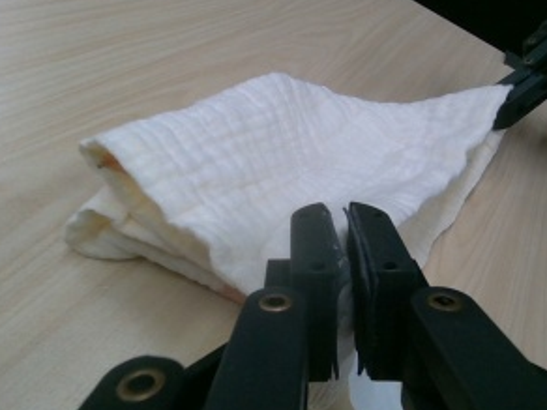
1. I need to know which of the spot at pixel column 349, row 347 and the spot at pixel column 44, row 317 is farther from the camera.
the spot at pixel column 44, row 317
2. I need to know which of the spot at pixel column 158, row 210 and the spot at pixel column 386, row 216 is farther from the camera.
the spot at pixel column 158, row 210
3. I need to know which of the spot at pixel column 529, row 122 and the spot at pixel column 10, row 32 is farther from the camera.
the spot at pixel column 529, row 122
4. Find the distance between the spot at pixel column 79, row 279 and the camera.
16.0 cm
